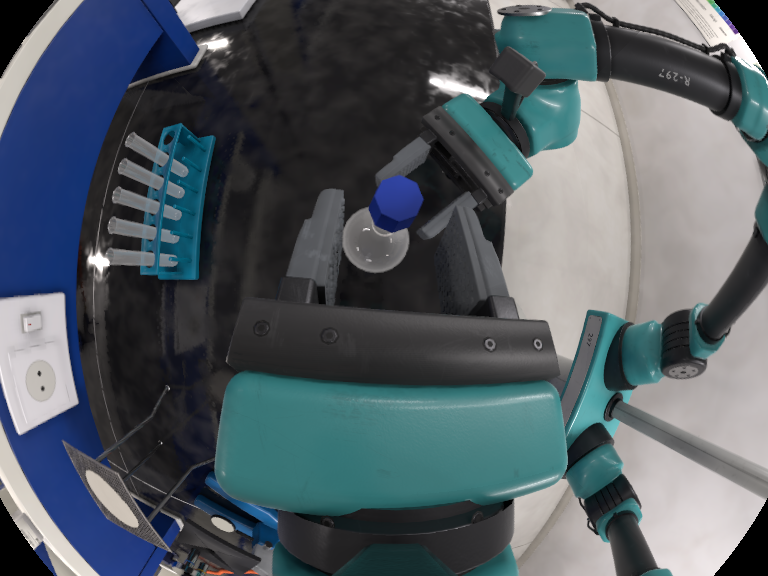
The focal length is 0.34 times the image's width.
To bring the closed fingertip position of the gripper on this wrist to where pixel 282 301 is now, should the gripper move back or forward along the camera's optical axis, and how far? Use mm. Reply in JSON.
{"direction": "back", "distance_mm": 61}

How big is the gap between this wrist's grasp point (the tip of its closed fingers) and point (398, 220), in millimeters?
7

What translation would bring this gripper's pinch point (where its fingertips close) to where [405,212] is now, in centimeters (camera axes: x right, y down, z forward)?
(0.6, -0.9, 0.6)

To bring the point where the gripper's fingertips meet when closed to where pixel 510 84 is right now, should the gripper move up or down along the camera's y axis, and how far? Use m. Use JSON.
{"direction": "up", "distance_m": 0.088}

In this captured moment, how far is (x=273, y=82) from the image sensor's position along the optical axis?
0.971 feet

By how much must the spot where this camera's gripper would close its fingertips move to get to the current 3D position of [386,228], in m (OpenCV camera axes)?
(-0.004, -0.005, 0.026)

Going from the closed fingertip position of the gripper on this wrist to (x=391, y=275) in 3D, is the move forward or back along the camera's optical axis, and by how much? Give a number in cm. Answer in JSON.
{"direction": "forward", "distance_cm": 20.2}

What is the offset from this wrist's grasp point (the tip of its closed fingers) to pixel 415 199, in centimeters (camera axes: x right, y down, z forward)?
(1.2, -1.6, 0.6)

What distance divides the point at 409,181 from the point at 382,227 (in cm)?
3.4

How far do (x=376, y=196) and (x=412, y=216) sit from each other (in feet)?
0.070

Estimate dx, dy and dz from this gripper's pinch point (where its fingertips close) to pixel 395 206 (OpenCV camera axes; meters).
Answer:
(0.001, -0.012, 0.005)

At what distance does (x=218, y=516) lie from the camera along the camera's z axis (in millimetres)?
258

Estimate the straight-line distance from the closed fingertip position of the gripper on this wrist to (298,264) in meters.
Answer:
0.061

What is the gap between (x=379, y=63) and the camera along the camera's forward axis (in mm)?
312

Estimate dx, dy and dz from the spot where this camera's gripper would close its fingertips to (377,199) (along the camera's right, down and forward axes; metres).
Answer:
(-0.009, -0.015, 0.004)

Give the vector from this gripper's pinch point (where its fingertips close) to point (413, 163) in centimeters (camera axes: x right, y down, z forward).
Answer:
(1.9, -7.3, 7.4)

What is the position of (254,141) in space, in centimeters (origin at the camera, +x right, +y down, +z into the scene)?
(-18.2, -20.6, 30.0)

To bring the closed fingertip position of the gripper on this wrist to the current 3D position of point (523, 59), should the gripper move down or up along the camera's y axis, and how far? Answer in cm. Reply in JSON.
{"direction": "up", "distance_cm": 9.8}

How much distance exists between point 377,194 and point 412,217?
22 mm

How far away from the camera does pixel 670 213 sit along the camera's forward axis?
3.344 feet
